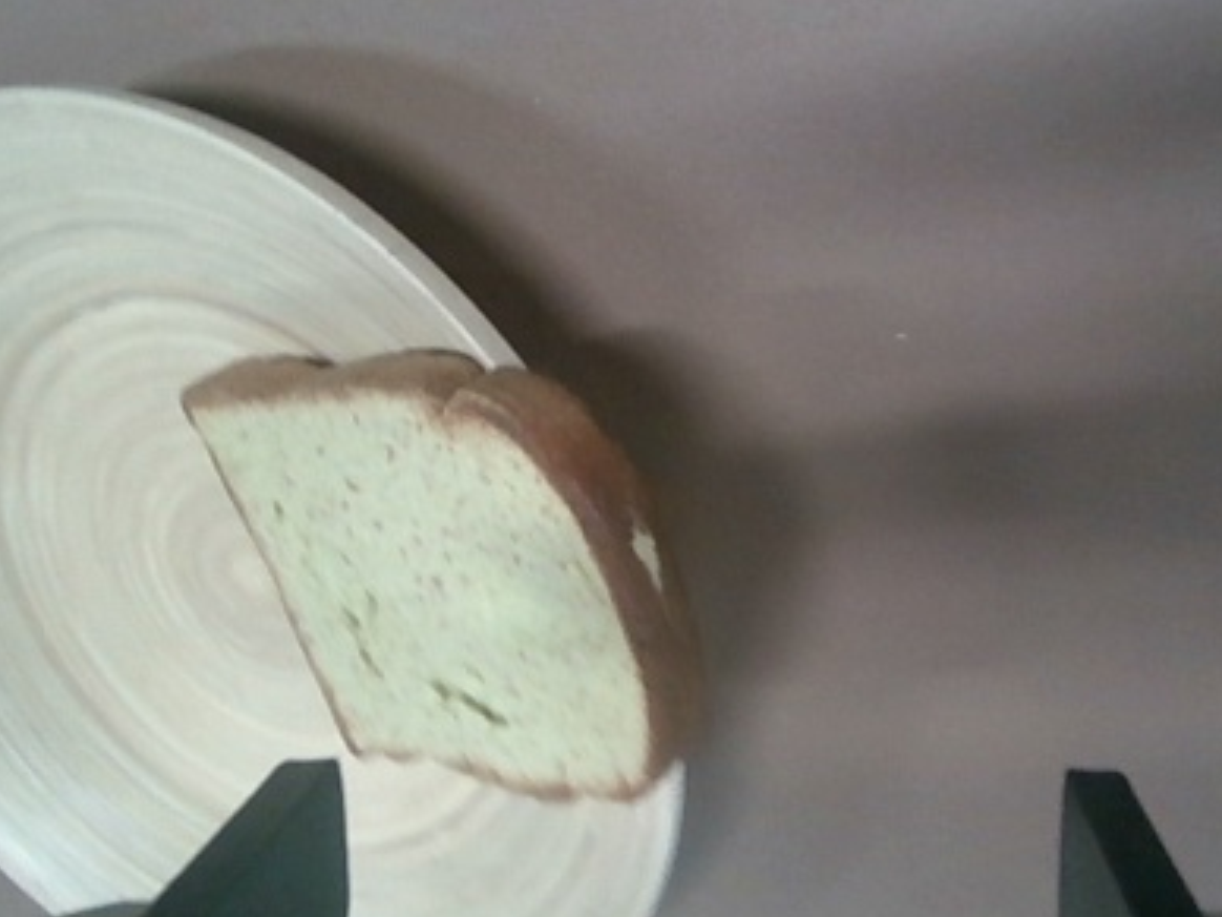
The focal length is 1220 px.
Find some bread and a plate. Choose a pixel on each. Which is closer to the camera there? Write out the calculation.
Bread: pixel (448, 521), depth ~ 27.3 cm
Plate: pixel (14, 272), depth ~ 33.3 cm
Comparison: 27.3 < 33.3
Answer: bread
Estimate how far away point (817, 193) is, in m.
0.274
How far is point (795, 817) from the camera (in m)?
0.341
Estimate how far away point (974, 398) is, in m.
0.279
